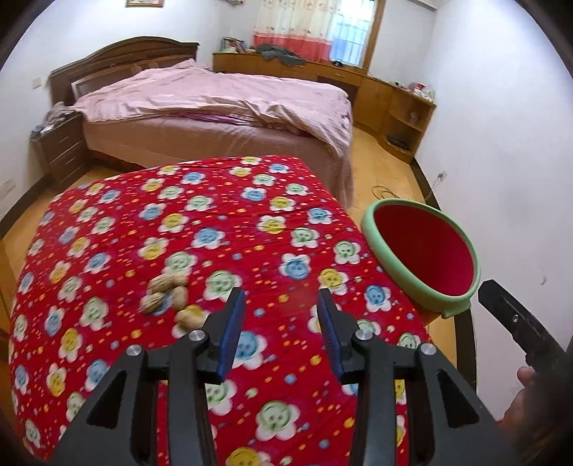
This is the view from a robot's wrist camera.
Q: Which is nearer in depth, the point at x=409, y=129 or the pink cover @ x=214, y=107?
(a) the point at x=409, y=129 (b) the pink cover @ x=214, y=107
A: b
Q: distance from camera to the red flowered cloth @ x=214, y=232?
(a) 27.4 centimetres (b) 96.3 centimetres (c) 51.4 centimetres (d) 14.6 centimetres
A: a
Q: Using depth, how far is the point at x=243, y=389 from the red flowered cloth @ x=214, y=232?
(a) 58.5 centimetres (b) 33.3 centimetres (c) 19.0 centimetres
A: c
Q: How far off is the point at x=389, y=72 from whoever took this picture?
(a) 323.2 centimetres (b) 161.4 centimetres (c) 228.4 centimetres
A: c
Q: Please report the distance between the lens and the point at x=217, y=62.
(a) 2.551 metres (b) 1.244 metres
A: a
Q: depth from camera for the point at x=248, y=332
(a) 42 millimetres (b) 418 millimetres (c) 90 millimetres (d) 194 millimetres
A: d
